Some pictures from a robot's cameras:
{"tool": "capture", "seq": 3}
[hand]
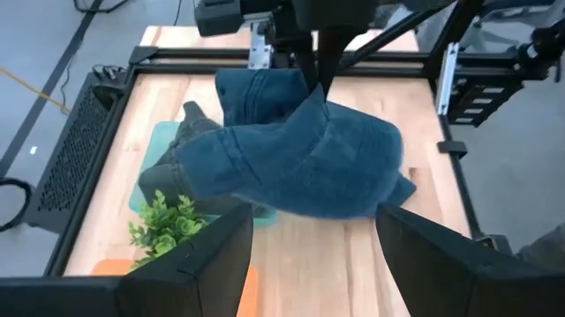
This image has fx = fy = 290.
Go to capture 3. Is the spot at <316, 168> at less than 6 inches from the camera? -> No
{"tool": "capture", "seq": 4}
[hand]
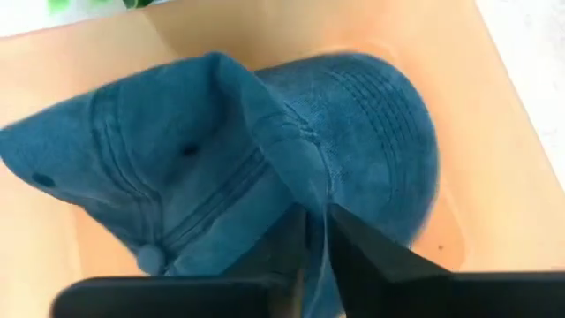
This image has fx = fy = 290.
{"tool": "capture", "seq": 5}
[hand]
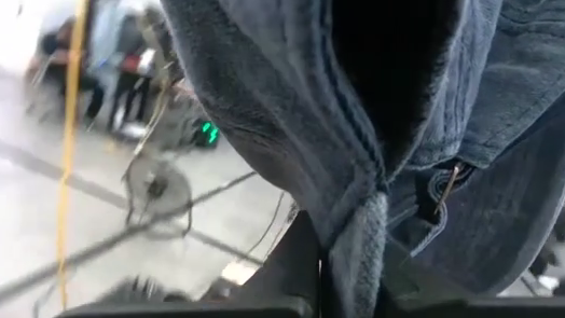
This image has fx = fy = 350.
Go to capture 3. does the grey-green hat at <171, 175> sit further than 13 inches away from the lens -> Yes
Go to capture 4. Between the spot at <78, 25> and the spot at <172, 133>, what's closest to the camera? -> The spot at <172, 133>
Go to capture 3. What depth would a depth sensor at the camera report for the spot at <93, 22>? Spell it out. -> Eighty-eight inches
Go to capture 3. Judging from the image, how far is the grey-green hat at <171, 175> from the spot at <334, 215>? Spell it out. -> Ten inches
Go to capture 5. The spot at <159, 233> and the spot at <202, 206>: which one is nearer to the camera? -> The spot at <159, 233>
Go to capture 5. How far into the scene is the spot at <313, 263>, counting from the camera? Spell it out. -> Three inches
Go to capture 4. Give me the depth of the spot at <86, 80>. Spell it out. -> Eight inches
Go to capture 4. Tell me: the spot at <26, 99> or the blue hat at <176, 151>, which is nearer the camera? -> The blue hat at <176, 151>
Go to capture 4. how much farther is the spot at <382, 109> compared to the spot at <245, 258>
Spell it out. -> Three inches
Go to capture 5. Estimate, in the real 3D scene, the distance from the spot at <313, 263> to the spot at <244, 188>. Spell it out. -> One hundred seventy-five inches
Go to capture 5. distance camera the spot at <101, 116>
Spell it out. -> One hundred ninety-six inches
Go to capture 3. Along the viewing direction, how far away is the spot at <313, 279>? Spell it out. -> Nineteen inches
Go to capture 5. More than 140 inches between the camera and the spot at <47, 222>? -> No
